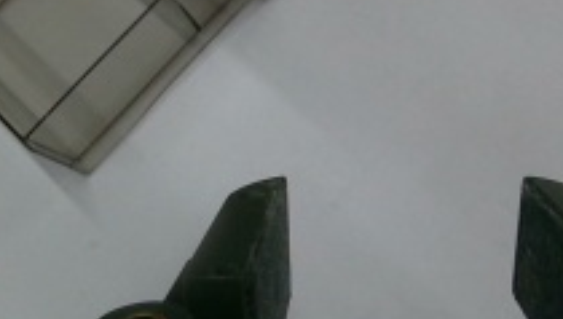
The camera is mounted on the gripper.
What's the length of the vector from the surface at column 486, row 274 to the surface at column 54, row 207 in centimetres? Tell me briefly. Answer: The distance is about 14.7cm.
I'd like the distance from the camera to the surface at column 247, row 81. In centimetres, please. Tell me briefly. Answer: Close to 21.0cm.
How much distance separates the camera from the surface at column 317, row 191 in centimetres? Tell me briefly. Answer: The depth is 19.2cm.
